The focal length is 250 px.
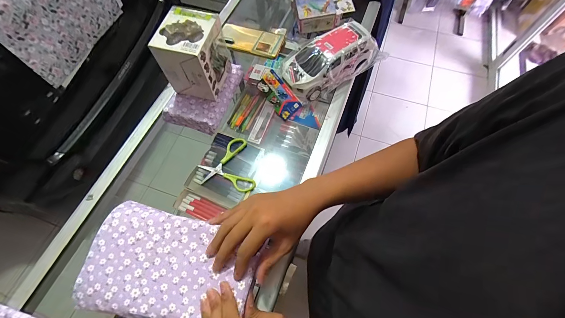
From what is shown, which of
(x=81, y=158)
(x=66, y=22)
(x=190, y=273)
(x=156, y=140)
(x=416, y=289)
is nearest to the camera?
(x=416, y=289)

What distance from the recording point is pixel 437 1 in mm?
1889

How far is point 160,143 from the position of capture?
27.30 inches

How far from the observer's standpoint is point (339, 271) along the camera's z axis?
0.397 meters

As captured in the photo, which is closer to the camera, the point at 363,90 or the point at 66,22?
the point at 66,22

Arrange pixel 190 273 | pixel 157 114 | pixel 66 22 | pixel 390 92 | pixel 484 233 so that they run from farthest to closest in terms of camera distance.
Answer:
pixel 390 92
pixel 66 22
pixel 157 114
pixel 190 273
pixel 484 233

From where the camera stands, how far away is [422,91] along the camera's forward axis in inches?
68.63

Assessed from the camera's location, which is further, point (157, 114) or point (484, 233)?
point (157, 114)

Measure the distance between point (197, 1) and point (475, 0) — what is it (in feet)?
7.160

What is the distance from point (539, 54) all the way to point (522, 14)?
1.038 ft

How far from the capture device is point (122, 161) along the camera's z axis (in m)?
0.484

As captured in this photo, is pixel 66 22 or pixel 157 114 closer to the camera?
pixel 157 114

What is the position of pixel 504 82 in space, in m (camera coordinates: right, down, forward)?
(1.540, -0.529, 1.714)

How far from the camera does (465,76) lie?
5.900 ft

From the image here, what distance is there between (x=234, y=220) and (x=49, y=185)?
1137 millimetres

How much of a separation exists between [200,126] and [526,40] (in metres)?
2.066

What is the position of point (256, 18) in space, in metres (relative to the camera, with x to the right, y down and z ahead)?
(-0.189, -1.032, 1.825)

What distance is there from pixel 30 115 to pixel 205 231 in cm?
171.0

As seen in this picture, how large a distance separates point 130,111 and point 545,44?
9.084ft

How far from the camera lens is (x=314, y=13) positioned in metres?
0.530

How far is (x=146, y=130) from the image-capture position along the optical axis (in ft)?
1.650

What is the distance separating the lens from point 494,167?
0.722ft

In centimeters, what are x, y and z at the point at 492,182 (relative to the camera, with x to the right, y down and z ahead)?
(18.4, 2.0, 21.7)
